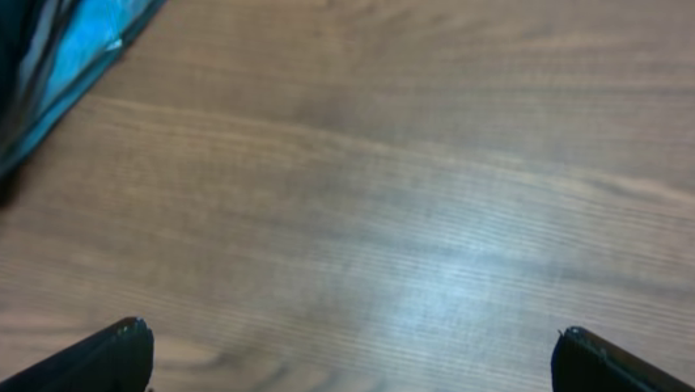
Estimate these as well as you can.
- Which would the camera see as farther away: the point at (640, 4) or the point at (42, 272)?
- The point at (640, 4)
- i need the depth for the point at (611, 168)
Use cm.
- 29.9 centimetres
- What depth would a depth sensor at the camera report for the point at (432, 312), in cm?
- 27.2 centimetres
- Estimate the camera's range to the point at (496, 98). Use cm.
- 31.9 centimetres
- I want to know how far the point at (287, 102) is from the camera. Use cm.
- 32.2 centimetres
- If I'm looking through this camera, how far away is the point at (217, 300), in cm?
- 27.8 centimetres
